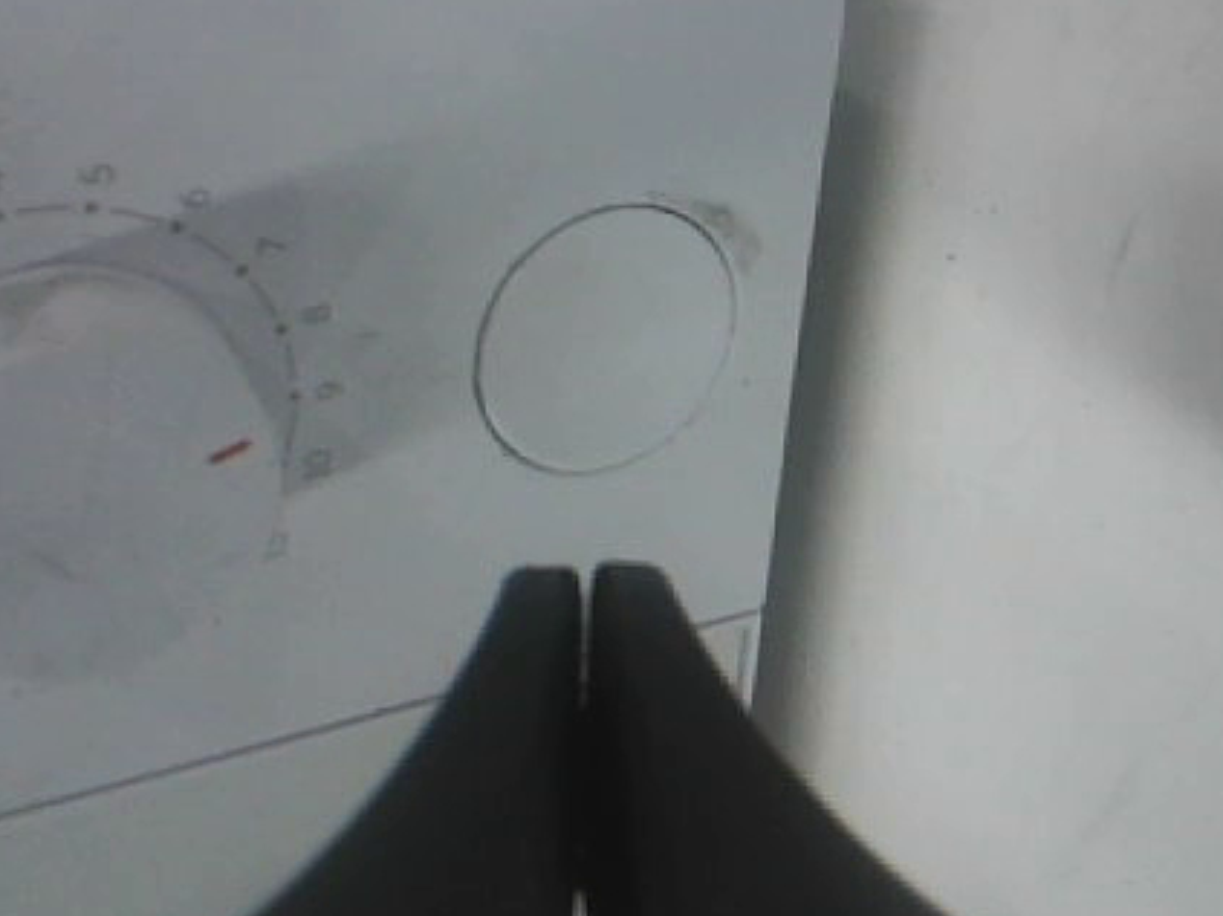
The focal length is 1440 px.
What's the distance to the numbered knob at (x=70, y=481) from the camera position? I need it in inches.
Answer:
5.6 in.
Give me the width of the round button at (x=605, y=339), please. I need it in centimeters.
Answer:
3.8 cm.
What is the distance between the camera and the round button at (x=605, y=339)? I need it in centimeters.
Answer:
18.4 cm.
